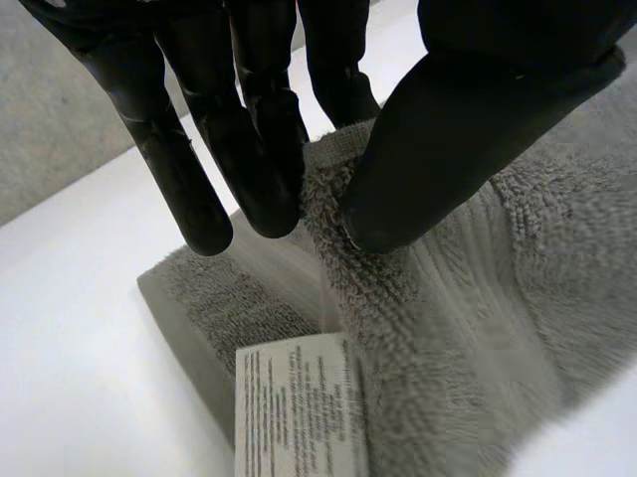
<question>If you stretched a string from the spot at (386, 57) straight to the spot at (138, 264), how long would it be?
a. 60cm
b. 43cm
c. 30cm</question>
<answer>b</answer>
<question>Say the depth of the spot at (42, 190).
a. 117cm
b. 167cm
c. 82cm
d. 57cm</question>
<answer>d</answer>
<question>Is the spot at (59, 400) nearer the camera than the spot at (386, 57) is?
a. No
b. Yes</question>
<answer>b</answer>
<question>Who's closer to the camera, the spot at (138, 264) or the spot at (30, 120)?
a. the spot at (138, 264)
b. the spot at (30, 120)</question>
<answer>a</answer>
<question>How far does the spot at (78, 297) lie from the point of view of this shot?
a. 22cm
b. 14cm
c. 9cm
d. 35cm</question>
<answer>d</answer>
